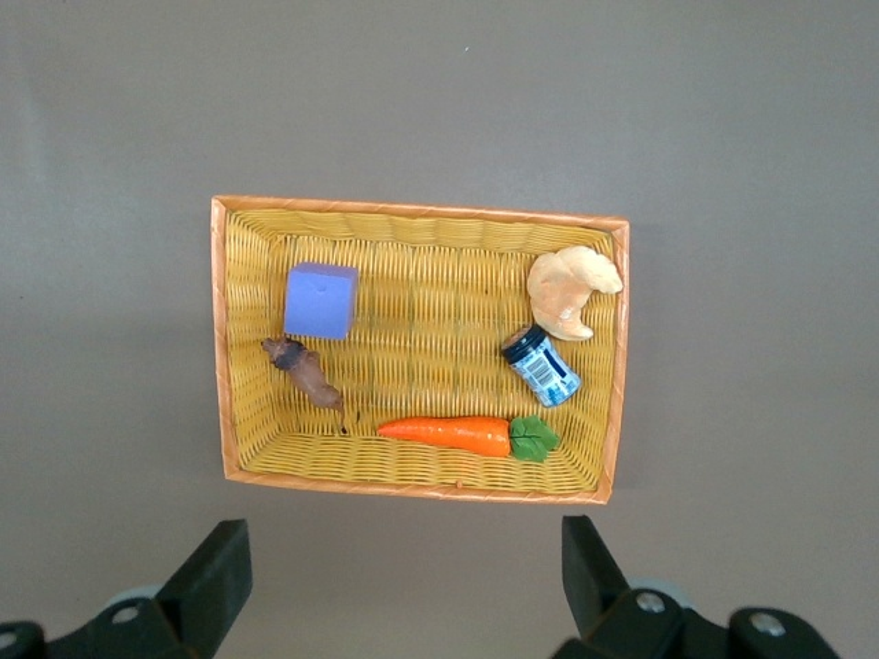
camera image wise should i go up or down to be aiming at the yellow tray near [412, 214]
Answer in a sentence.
That's a move up.
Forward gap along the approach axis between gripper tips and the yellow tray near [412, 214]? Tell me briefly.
Around 346 millimetres forward.
